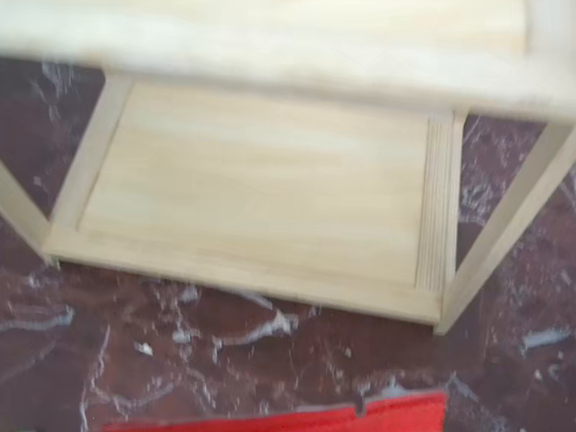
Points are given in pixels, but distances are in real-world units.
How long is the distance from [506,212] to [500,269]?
0.154 m

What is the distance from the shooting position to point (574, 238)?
1.299ft

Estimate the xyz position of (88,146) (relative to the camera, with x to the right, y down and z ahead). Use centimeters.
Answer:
(-16.5, -5.1, 42.3)

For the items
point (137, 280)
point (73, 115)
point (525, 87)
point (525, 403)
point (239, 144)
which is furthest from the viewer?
point (73, 115)

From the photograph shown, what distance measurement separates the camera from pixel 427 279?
0.356m

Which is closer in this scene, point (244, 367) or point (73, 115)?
point (244, 367)

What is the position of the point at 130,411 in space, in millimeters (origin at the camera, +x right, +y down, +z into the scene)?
(-110, 127, 336)

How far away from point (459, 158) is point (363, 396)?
19.2 centimetres

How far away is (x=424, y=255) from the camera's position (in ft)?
1.200

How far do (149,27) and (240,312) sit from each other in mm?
217

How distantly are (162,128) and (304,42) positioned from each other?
0.851 ft

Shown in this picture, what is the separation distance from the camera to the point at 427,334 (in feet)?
1.180

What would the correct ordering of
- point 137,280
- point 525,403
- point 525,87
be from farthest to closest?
point 137,280 → point 525,403 → point 525,87

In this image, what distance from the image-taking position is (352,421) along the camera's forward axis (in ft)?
0.225

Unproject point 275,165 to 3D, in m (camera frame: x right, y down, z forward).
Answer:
(-0.011, -0.035, 0.410)

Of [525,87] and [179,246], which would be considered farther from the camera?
[179,246]

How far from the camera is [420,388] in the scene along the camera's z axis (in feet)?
1.117

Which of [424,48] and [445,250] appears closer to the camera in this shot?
[424,48]

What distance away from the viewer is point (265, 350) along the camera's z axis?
1.168ft

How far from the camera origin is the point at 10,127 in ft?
1.520

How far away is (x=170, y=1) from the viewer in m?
0.213

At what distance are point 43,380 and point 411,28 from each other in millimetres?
318

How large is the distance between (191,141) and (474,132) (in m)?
0.241
